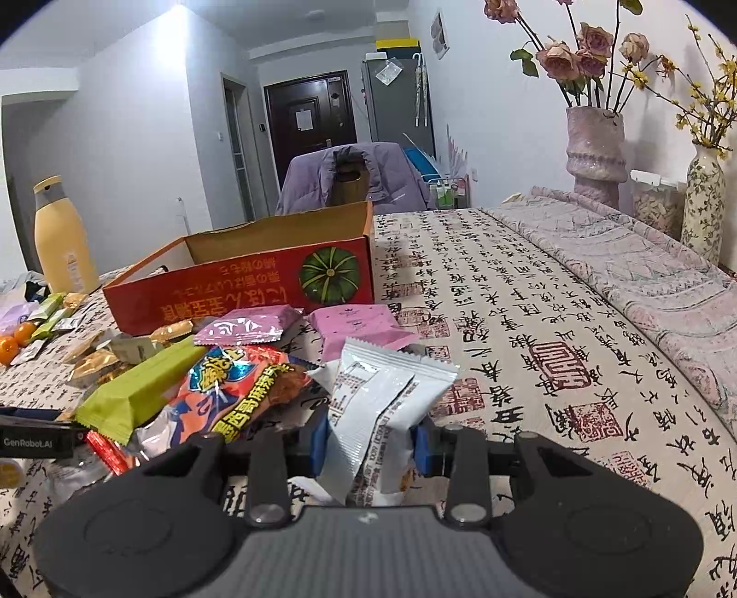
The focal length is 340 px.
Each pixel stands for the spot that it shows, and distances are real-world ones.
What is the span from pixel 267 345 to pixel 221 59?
402.1 centimetres

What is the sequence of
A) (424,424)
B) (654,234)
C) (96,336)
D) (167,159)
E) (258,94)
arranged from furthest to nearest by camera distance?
(258,94) > (167,159) > (654,234) > (96,336) > (424,424)

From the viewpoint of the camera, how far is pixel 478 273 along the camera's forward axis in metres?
0.383

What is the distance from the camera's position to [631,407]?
171 mm

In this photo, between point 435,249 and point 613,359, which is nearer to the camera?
point 613,359

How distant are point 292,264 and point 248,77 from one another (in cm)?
471.7

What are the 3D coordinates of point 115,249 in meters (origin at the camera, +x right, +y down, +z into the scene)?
(-2.533, -0.825, 2.662)

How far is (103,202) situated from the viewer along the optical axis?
240.9 centimetres

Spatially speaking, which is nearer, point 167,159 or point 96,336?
point 96,336

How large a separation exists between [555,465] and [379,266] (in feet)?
1.276

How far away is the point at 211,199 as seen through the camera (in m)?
2.649

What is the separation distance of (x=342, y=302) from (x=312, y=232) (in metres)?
0.234

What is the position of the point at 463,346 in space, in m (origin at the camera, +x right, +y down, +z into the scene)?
(0.072, 0.011, 0.260)

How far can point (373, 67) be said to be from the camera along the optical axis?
240.5 cm

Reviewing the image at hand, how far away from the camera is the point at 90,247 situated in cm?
261.3

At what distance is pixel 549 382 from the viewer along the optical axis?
8.18 inches

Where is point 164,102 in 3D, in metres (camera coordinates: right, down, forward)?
(-1.761, -1.967, 2.044)

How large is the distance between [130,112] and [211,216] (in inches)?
54.69

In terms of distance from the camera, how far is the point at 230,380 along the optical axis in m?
0.207

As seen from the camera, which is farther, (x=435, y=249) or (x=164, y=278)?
(x=435, y=249)

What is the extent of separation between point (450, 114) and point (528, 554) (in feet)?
8.482

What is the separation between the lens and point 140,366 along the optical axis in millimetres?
207

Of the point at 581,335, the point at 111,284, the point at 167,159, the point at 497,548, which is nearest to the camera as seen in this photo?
the point at 497,548
